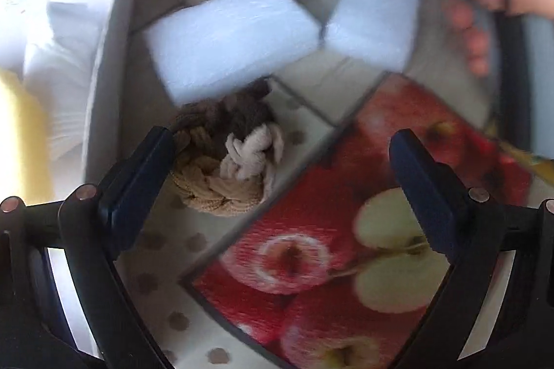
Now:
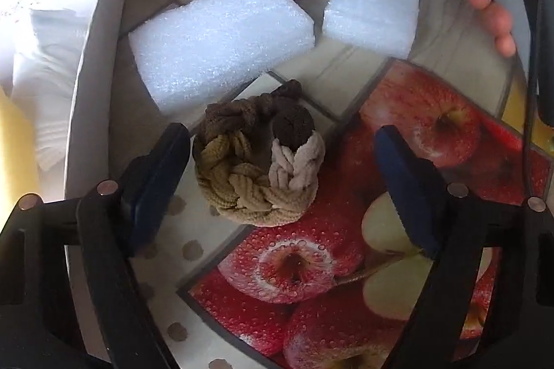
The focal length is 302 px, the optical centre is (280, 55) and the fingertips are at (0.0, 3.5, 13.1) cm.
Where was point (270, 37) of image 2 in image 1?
[280, 40]
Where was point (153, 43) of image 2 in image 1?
[168, 40]
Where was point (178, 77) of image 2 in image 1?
[195, 74]
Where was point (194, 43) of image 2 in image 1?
[208, 43]
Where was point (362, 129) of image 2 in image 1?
[357, 135]
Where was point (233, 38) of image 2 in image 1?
[246, 39]
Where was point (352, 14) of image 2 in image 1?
[352, 28]
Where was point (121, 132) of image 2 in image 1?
[132, 125]
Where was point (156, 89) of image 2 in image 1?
[172, 85]
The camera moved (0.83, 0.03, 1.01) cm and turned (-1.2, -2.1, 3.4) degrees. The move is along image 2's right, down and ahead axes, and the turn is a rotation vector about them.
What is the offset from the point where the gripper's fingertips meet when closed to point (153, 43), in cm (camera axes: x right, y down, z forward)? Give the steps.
Same point in image 1: (168, 40)
Lens distortion: too large to triangulate
Estimated depth ≈ 14.1 cm
Right of the camera ≈ -6.3 cm
Down from the camera ≈ -0.6 cm
Offset = (right, down, depth) − fingertips = (-6.3, -0.6, 14.1) − (0.0, 3.5, 13.1) = (-6.3, -4.1, 1.0) cm
Between the fingers? no
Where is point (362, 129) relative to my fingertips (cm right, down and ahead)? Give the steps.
Same point in image 1: (357, 135)
Lens distortion: too large to triangulate
Estimated depth ≈ 13.0 cm
Right of the camera ≈ 3.7 cm
Down from the camera ≈ 3.3 cm
Offset = (right, down, depth) − fingertips = (3.7, 3.3, 13.0) − (0.0, 3.5, 13.1) = (3.7, -0.2, -0.1) cm
Between the fingers? maybe
